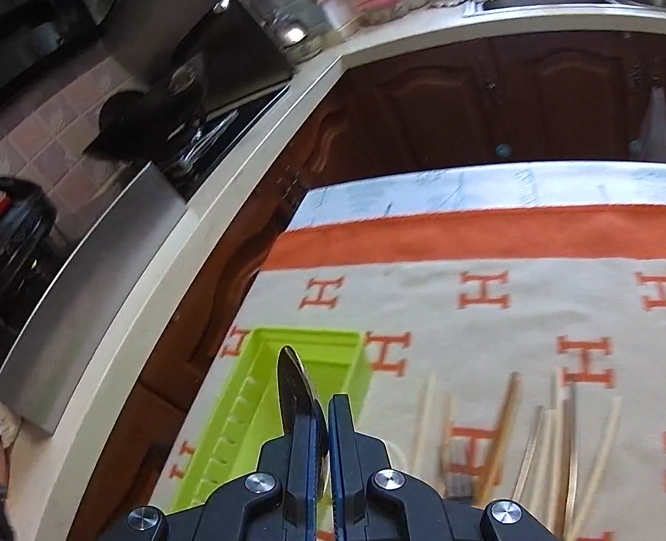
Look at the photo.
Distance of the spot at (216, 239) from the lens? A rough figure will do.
Around 0.47 m.
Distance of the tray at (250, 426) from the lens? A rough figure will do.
Around 0.33 m.
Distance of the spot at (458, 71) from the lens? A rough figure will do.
Around 0.76 m.
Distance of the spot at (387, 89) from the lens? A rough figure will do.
Around 0.86 m.
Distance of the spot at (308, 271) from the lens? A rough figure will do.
Around 0.45 m.
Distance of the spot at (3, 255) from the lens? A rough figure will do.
Around 0.36 m.
